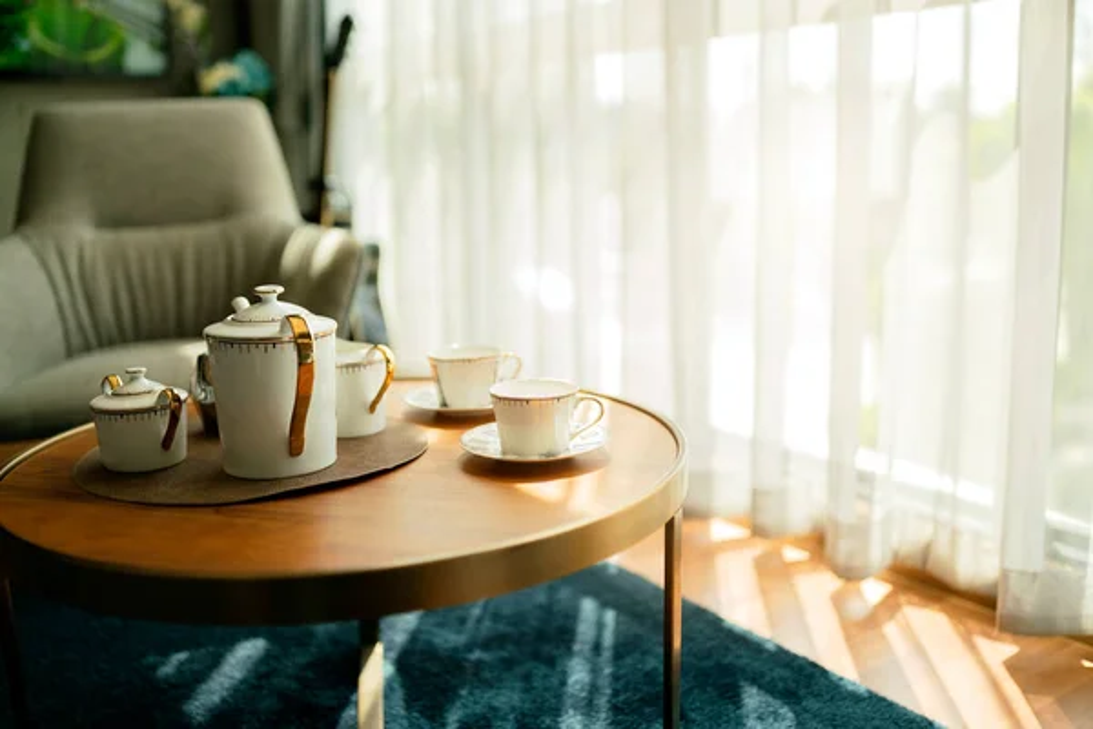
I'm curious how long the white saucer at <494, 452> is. 15.4 cm
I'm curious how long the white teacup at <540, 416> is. 11.0 cm
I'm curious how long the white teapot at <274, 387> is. 18.6 cm
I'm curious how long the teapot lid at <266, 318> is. 12.7 cm
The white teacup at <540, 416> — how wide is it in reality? 7.8 cm
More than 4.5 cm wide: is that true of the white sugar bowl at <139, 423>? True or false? true
